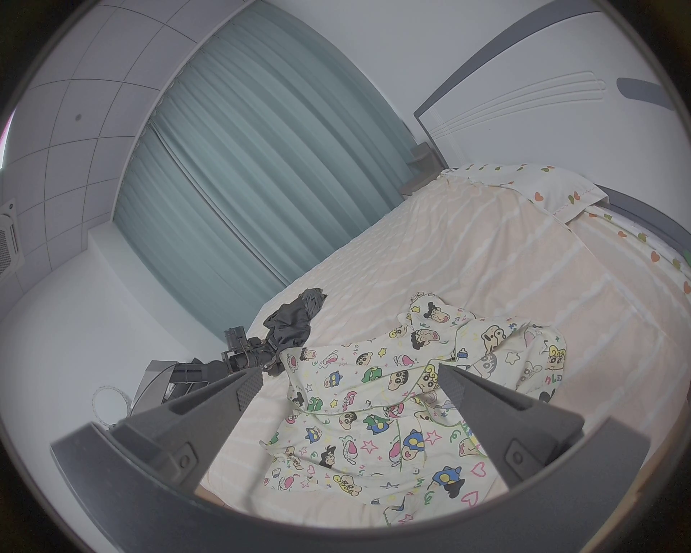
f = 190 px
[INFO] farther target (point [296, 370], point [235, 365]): Point [296, 370]
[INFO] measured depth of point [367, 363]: 40.1 cm
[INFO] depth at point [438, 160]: 109.4 cm
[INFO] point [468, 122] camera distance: 54.9 cm
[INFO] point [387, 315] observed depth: 48.9 cm
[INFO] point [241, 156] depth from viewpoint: 129.0 cm
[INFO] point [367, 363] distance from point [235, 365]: 34.7 cm
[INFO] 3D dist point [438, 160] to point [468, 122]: 58.6 cm
